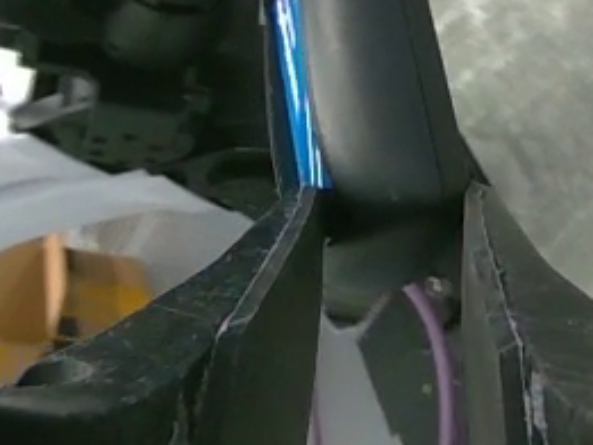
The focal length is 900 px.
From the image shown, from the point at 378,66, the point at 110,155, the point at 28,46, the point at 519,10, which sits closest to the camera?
the point at 378,66

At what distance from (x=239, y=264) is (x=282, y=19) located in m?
0.071

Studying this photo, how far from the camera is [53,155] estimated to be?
422 mm

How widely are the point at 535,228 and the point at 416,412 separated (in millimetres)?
114

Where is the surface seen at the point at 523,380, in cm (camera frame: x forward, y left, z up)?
(7.2, -1.8, -1.3)

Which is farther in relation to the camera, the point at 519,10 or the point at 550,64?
the point at 519,10

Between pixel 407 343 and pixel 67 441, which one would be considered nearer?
pixel 67 441

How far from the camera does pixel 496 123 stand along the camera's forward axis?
0.464 m

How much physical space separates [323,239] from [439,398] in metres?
0.302

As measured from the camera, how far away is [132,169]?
431 millimetres

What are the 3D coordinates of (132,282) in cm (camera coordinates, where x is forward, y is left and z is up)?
(81.1, 13.8, -4.9)

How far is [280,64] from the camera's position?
0.543ft

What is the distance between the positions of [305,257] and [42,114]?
296mm

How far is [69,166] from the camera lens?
1.432ft

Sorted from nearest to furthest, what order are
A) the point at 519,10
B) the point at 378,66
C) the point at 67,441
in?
1. the point at 67,441
2. the point at 378,66
3. the point at 519,10

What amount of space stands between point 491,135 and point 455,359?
0.118m

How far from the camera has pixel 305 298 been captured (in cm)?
12.1

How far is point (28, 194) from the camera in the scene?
0.480 m

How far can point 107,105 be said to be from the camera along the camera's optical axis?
1.198 feet

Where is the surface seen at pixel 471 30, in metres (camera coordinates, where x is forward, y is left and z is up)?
(0.500, -0.100, 0.110)

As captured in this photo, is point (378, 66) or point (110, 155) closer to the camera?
point (378, 66)

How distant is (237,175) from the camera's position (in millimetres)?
423

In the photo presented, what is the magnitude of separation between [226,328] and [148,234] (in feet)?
2.532
